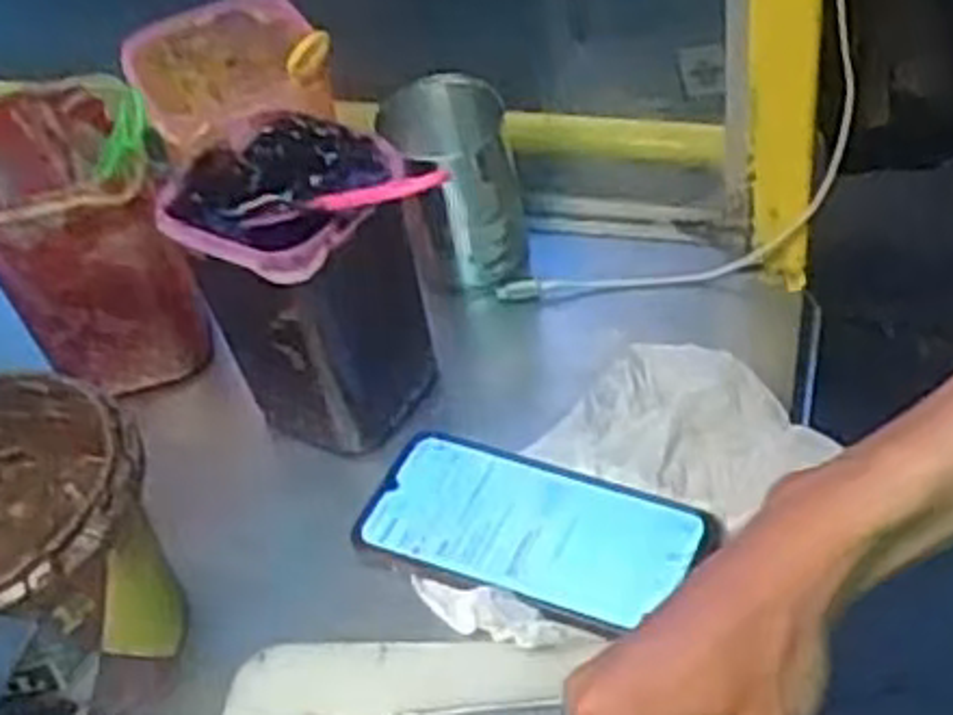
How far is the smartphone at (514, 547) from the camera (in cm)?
65.7
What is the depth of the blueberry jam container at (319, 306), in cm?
68.3
